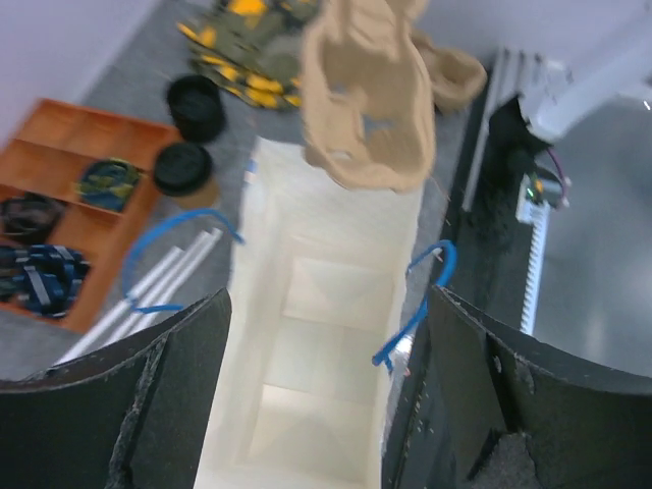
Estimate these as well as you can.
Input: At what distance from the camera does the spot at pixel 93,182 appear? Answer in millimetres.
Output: Roughly 601 mm
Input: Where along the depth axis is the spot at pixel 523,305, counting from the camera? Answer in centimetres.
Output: Roughly 56.6 cm
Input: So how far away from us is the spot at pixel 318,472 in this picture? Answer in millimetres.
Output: Roughly 487 mm
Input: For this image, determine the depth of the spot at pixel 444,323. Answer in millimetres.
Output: Roughly 125 mm
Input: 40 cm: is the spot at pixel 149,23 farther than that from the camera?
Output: Yes
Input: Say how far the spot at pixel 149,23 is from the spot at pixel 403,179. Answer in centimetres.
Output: Roughly 84.6 cm
